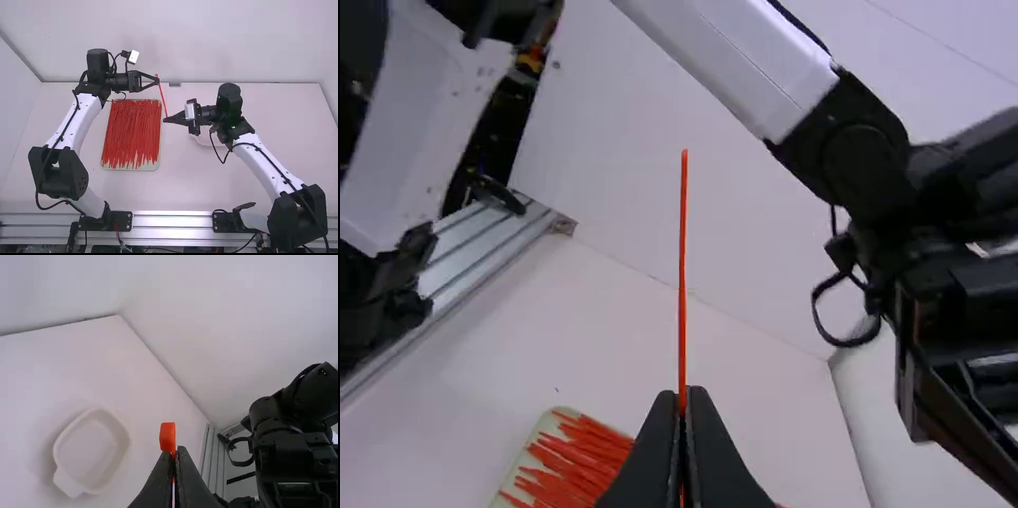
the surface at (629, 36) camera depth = 27.1 inches
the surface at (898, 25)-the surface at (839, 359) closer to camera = the surface at (898, 25)
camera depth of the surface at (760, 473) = 22.2 inches
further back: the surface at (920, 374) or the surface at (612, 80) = the surface at (612, 80)
